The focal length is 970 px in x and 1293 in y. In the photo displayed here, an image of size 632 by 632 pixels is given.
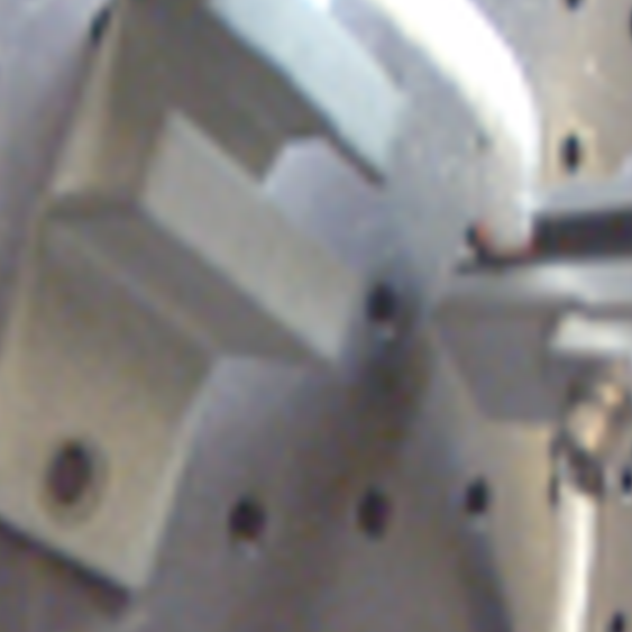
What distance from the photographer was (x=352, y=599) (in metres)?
0.149

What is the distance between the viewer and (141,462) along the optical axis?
0.121 meters

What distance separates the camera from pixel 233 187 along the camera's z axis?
100 mm

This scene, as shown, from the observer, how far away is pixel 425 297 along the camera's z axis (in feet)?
0.515

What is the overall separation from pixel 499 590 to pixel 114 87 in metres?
0.099

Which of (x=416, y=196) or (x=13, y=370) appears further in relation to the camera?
(x=416, y=196)

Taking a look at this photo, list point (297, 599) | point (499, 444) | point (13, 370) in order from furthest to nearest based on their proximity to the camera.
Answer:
point (499, 444), point (297, 599), point (13, 370)

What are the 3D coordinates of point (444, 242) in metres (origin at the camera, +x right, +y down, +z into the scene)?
(0.021, -0.009, 0.159)

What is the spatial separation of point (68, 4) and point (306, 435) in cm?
5.8

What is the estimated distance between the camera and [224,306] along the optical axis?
0.360ft

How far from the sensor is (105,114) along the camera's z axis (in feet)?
0.380

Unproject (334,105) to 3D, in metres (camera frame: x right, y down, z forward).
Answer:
(0.002, -0.018, 0.108)

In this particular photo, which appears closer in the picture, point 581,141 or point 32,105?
point 32,105

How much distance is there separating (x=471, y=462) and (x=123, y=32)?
0.084m

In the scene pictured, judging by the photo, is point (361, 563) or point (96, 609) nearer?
point (96, 609)

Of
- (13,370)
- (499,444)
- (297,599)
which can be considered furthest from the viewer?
(499,444)

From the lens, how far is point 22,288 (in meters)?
0.110

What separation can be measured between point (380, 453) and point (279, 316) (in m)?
0.052

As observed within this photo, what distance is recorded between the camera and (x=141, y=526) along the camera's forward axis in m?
0.121

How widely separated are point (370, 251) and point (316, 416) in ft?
0.070

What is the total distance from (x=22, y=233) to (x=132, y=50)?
0.87 inches

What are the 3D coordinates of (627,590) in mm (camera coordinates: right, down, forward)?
(68, 45, 199)

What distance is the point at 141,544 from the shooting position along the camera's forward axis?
121 mm
